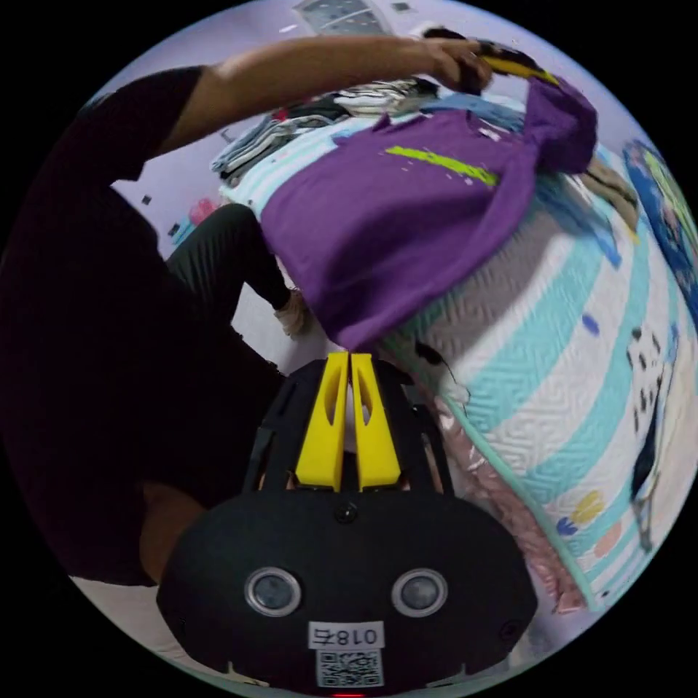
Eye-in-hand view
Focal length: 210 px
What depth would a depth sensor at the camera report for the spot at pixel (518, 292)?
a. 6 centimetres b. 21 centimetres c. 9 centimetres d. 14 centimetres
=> d
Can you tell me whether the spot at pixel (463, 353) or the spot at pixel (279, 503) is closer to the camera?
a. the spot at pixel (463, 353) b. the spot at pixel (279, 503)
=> b
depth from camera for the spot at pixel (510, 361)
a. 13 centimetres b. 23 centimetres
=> a
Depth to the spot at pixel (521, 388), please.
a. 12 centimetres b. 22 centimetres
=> a
